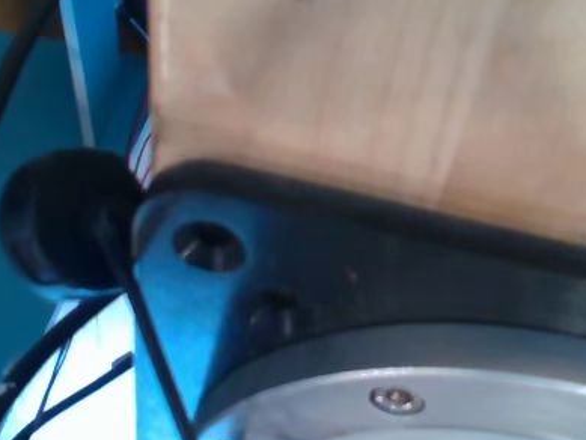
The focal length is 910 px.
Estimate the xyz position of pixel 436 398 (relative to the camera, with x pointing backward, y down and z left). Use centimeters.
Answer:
(-13.8, 2.7, -2.2)

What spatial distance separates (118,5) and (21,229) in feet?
3.26

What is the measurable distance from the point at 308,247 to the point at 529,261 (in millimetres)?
31

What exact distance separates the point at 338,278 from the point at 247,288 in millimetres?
16

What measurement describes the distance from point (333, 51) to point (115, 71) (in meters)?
1.04

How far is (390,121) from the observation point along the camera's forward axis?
12.0 centimetres

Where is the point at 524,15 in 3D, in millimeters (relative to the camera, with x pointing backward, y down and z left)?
(-105, -23, -26)

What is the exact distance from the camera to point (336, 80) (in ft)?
0.38

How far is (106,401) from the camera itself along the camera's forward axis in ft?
3.31

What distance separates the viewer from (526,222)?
0.422 feet

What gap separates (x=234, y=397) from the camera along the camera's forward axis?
15.4 centimetres

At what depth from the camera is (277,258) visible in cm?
13.7

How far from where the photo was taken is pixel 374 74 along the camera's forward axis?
4.53 inches

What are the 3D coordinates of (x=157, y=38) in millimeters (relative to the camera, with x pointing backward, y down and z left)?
(-117, -23, 17)

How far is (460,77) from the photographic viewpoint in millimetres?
113

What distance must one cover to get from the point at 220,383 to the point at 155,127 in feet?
0.18

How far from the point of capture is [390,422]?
145 millimetres
